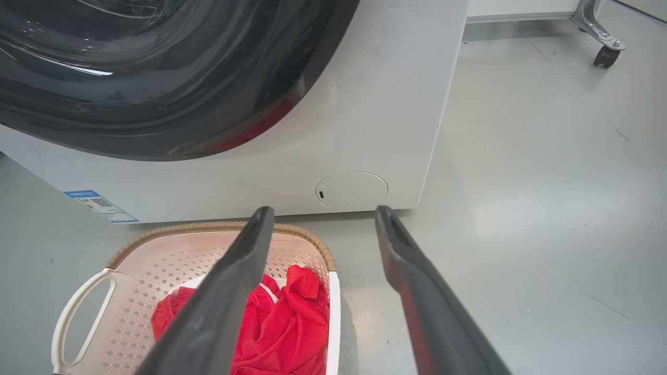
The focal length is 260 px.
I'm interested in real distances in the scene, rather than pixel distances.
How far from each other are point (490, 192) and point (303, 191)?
33.8cm

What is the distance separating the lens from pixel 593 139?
0.50 m

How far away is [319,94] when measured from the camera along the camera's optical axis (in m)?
0.26

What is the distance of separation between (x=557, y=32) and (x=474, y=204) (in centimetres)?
76.7

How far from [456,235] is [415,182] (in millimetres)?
130

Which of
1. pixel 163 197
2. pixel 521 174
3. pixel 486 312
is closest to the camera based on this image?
pixel 486 312

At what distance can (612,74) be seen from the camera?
61.3cm

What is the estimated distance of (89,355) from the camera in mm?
286

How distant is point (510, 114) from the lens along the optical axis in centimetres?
57.6

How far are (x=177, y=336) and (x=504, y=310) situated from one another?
419 millimetres

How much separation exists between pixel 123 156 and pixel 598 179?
73.6cm

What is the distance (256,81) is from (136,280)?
31.7 cm

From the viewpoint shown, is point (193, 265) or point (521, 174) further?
point (521, 174)

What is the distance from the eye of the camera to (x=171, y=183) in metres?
0.38

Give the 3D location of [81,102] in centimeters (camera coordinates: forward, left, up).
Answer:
(24.7, 25.4, 10.6)

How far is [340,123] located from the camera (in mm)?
293

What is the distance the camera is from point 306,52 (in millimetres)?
200

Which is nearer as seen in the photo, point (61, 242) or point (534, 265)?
point (534, 265)

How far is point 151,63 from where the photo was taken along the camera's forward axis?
226 millimetres

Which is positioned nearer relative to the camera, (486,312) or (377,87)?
(377,87)

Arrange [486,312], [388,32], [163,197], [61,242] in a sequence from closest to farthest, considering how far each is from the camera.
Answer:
[388,32], [486,312], [163,197], [61,242]

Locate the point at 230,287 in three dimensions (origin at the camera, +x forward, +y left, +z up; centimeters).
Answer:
(7.5, 3.0, -2.3)

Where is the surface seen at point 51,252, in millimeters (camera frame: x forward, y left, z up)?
(569, 657, -104)
